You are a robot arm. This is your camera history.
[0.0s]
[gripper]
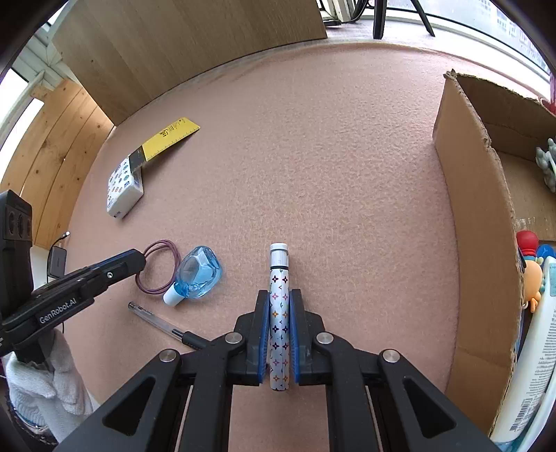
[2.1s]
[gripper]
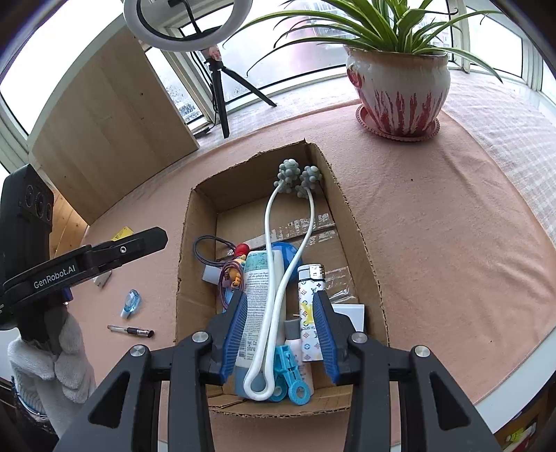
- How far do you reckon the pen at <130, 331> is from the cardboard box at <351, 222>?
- Around 343 millimetres.
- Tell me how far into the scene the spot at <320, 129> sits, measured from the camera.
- Around 339 millimetres.
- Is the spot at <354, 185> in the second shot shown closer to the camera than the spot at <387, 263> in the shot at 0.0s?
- No.
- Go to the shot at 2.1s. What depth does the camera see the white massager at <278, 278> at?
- Around 188 millimetres.
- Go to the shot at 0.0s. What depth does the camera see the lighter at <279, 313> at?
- Around 104 millimetres.
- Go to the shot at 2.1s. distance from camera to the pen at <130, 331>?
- Around 256 millimetres.
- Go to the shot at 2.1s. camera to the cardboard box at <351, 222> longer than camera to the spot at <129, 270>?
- No.
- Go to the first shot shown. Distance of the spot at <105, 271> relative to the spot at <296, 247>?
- Around 152 millimetres.
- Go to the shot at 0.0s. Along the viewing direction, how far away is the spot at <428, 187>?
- Around 115 millimetres.
